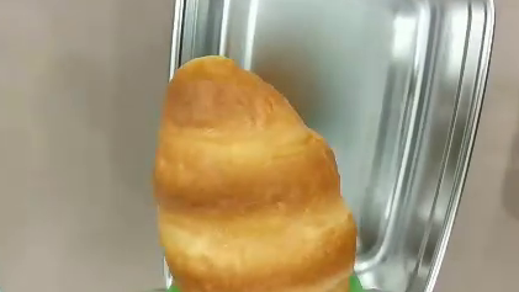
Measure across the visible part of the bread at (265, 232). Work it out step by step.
True span ~ 4.5 cm
Edge pixels: (166, 257), (349, 212)
Apparent span = sqrt((349 - 166)**2 + (257 - 212)**2) = 188 px
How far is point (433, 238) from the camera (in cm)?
19.7
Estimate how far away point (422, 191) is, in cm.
21.3
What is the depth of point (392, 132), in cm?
23.1
